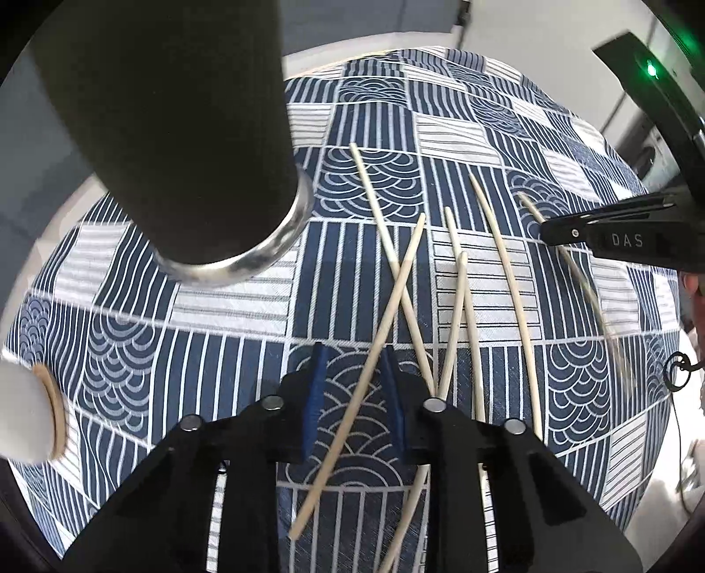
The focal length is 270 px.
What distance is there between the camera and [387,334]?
133mm

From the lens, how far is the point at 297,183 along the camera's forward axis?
0.154 metres

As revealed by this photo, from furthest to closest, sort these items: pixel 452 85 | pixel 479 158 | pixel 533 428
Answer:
pixel 452 85
pixel 479 158
pixel 533 428

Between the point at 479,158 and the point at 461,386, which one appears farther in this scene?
the point at 479,158

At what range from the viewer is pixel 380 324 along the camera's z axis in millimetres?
135

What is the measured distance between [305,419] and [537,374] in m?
0.134

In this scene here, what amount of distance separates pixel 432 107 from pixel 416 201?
0.486 feet

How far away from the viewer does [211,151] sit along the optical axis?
0.081m

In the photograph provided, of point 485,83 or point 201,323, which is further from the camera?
point 485,83

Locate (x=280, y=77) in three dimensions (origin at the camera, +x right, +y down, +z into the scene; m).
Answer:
(-0.031, -0.090, 0.088)

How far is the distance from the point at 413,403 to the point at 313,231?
113mm

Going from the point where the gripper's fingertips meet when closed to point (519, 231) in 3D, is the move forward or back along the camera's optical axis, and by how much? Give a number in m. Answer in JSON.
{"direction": "forward", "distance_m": 0.036}

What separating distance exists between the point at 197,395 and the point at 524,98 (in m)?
0.528

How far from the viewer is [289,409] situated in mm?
76

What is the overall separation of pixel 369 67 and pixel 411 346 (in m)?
0.335

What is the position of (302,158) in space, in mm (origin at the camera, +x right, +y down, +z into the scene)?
(-37, -97, 184)

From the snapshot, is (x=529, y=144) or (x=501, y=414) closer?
(x=501, y=414)

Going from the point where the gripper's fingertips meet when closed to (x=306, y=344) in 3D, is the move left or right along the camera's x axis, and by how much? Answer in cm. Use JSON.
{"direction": "left", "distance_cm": 2.2}

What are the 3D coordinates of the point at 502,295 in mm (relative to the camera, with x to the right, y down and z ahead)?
(92, 5, 146)

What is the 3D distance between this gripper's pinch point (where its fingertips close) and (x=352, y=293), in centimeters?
3.4

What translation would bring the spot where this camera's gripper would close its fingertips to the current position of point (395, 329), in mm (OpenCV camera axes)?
(23, -13, 5)

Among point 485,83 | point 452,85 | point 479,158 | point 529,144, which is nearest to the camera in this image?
point 479,158

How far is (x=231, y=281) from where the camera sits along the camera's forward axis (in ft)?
0.464

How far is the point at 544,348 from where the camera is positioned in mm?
132

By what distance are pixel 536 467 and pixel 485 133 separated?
0.906 feet

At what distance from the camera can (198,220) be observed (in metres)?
0.106

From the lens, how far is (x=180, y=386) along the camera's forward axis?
116mm
